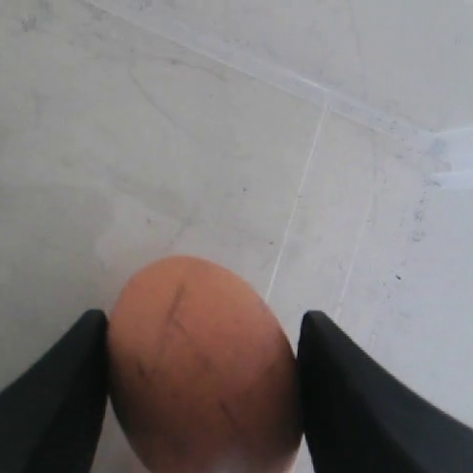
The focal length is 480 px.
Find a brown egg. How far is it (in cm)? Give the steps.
Pixel: (204, 370)
Edges: (111, 372), (294, 360)
Apparent size = √((294 - 111)² + (372 - 360)²) = 183 px
Actual size ≈ 4.0 cm
Distance from the camera = focal length · actual size / apparent size = 480 · 4.0 / 183 = 10.5 cm
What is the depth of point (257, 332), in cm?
10.6
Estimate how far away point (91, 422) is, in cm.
9.8
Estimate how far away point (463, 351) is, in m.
0.17
